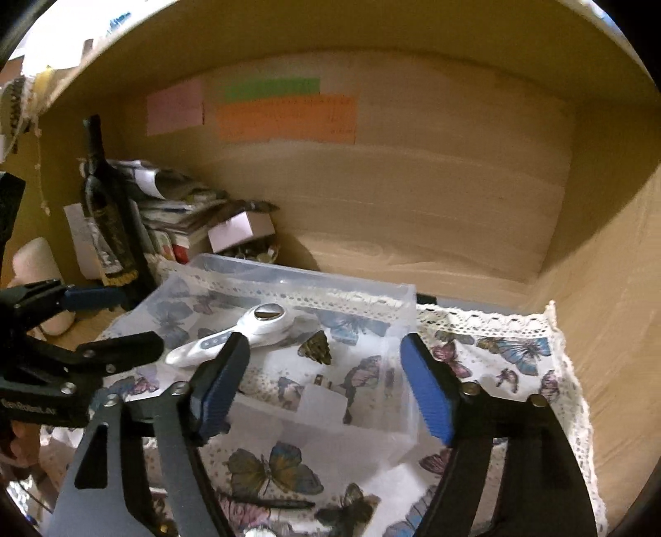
> From the viewpoint of this shot, is the spot at pixel (292, 286) under 20 in away?
yes
> Quick one: depth of the spot at pixel (233, 285) in inches?
approximately 12.7 in
> For this image, determine the depth of the spot at pixel (356, 114). (in inches)
approximately 10.8 in
